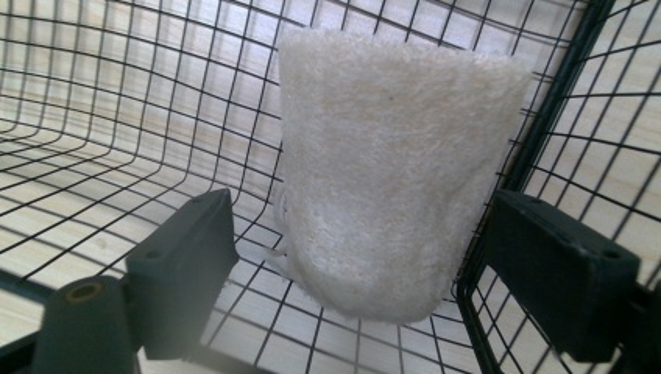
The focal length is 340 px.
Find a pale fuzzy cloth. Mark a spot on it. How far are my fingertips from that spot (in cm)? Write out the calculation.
Where the fingertips would meet: pixel (356, 206), depth ≈ 11.2 cm
Pale fuzzy cloth: pixel (399, 111), depth ≈ 7.2 cm
Ahead = object depth - fingertip depth = 7.2 - 11.2 = -4.0 cm
Right of the fingertips ≈ 0.6 cm
Down from the fingertips ≈ -2.3 cm
Distance = sqrt(ahead^2 + right^2 + down^2) = sqrt((-4.0)^2 + 0.6^2 + (-2.3)^2) = 4.7 cm
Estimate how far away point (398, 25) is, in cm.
12.8
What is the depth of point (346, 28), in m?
0.131
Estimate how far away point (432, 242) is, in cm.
8.7
